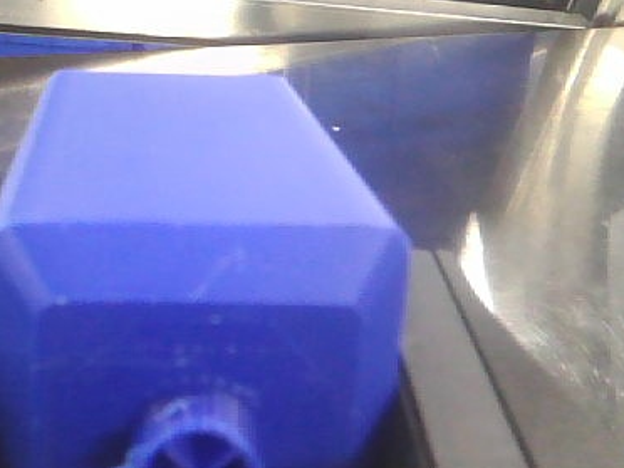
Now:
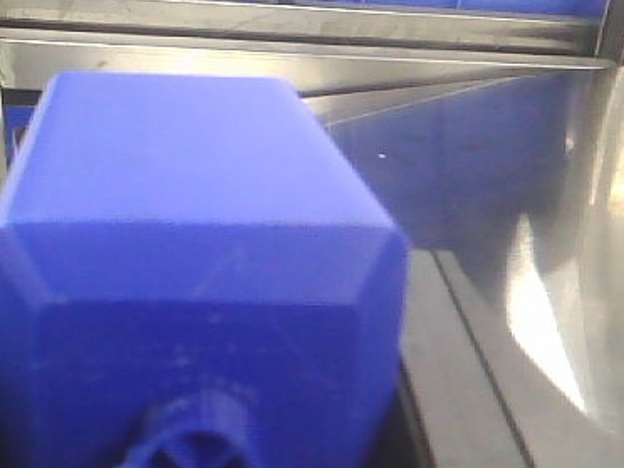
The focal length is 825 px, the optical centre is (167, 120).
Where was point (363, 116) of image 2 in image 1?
[320, 72]
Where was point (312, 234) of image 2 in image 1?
moved
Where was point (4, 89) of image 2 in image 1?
out of view
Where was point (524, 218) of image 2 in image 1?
[474, 218]
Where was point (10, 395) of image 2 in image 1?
on the gripper
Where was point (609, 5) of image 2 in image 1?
out of view
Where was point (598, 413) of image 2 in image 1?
out of view
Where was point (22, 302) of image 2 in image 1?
on the gripper
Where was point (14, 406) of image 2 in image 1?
on the gripper
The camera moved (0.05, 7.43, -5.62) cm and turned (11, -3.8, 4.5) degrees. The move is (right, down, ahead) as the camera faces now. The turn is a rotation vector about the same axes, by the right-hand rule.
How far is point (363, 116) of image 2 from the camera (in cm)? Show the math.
In image 1: (320, 72)
Lens distortion: small
Corrected for the turn = (320, 72) rotated by (-11, 3.8, -4.5) degrees = (381, 217)
Disparity in y = 217 - 116 = 101 px
Pixels from centre = 217 - 120 = 97 px
Depth = (focal length · move down - pixels from centre · move ahead) / disparity = (825 · 7.43 - 97 · (-5.62)) / 101 = (6129.75 - (-545.14)) / 101 = 6674.89 / 101 = 66.1 cm
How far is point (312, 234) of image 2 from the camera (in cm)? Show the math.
In image 1: it moved, so can't triangulate
Depth ≈ 7.7 cm
